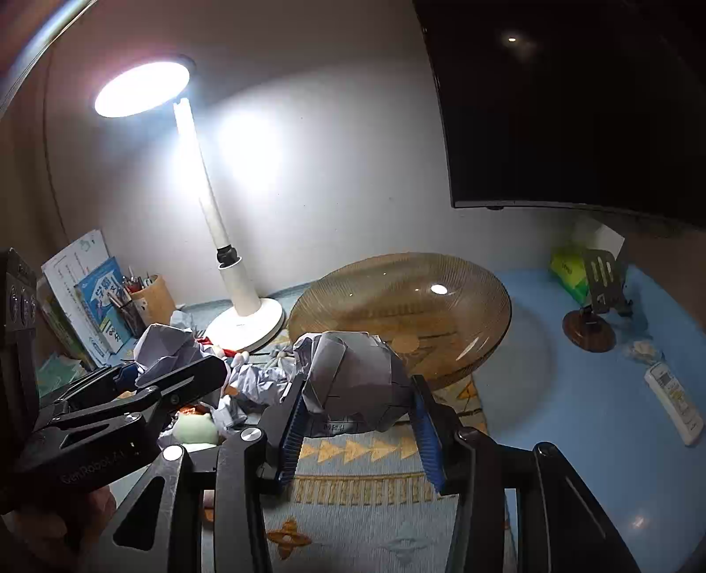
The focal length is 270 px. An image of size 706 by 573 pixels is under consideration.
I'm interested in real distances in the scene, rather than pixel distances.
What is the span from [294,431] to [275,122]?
1.468 feet

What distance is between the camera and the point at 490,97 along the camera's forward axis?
221 mm

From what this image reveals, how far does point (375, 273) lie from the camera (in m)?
0.40

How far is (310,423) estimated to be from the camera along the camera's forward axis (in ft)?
0.35

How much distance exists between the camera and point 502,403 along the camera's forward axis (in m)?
0.25

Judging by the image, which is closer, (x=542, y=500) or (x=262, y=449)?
(x=542, y=500)

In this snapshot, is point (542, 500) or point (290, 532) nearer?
point (542, 500)

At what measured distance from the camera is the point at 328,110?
336 mm

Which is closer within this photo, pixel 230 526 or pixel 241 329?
pixel 230 526

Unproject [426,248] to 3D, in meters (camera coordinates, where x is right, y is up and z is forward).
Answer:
(0.123, 0.111, 0.458)

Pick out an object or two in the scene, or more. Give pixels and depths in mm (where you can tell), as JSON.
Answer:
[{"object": "phone stand", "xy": [595, 309]}, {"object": "remote", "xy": [673, 401]}, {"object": "bowl", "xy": [441, 273], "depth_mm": 391}, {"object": "green packet", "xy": [568, 269], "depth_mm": 363}, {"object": "greyer crumpled paper ball", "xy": [353, 379], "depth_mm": 104}]

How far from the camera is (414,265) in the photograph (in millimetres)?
402

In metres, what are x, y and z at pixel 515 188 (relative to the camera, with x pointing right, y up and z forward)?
(0.207, 0.162, 0.284)

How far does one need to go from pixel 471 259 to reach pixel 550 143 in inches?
10.27

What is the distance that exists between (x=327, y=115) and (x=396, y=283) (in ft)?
0.95

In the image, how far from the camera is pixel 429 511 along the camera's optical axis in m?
0.18

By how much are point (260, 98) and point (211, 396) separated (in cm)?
44.3

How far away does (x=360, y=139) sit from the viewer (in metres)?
0.36
